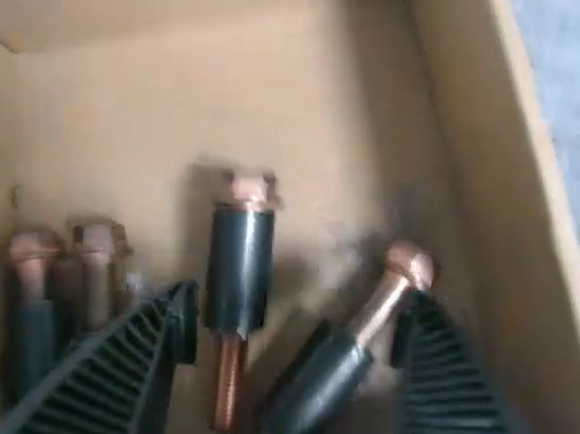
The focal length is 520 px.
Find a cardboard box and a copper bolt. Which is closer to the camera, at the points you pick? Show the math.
Cardboard box: pixel (346, 57), depth ≈ 17.7 cm
Copper bolt: pixel (231, 356), depth ≈ 14.7 cm
Depths: 14.7 < 17.7
Closer to the camera: copper bolt
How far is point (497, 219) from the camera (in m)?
0.138
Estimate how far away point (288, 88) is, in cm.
17.7
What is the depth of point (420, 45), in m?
0.173
